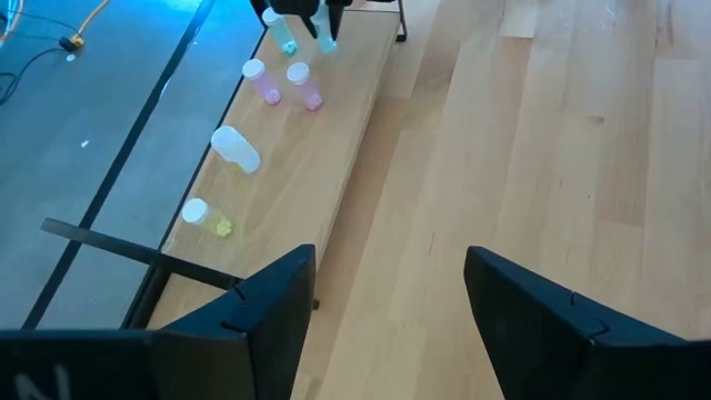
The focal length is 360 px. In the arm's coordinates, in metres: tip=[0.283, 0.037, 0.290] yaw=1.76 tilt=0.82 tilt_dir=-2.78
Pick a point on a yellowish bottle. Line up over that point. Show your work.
Yellowish bottle: pixel (206, 217)
Spot straight below the gripper: (422, 344)
Gap right in the image ~ -0.212 m
Gap up in the image ~ 0.121 m
Image right, in the arm's axes = (cos(yaw), sin(yaw)) = (cos(1.76), sin(1.76)) = (-0.188, 0.982)
Image up, in the arm's axes = (-sin(yaw), cos(yaw)) = (-0.982, -0.188)
Move = gap right * image right + gap up * image up = -0.212 * (-0.188, 0.982) + 0.121 * (-0.982, -0.188) = (-0.079, -0.231) m
Target = tip + move = (0.283, 0.037) + (-0.079, -0.231) = (0.204, -0.194) m
Length of the move = sqrt((-0.079)**2 + (-0.231)**2) = 0.244 m
Lined up to begin with (within 0.02 m)? 0.244 >= 0.02, so no
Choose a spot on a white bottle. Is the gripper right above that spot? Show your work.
White bottle: pixel (234, 149)
Spot straight below the gripper: (422, 344)
Gap right in the image ~ -0.190 m
Gap up in the image ~ 0.200 m
Image right, in the arm's axes = (cos(yaw), sin(yaw)) = (cos(1.76), sin(1.76)) = (-0.188, 0.982)
Image up, in the arm's axes = (-sin(yaw), cos(yaw)) = (-0.982, -0.188)
Move = gap right * image right + gap up * image up = -0.190 * (-0.188, 0.982) + 0.200 * (-0.982, -0.188) = (-0.161, -0.224) m
Target = tip + move = (0.283, 0.037) + (-0.161, -0.224) = (0.122, -0.187) m
Length of the move = sqrt((-0.161)**2 + (-0.224)**2) = 0.276 m
Lined up (within 0.02 m)? 0.276 >= 0.02, so no
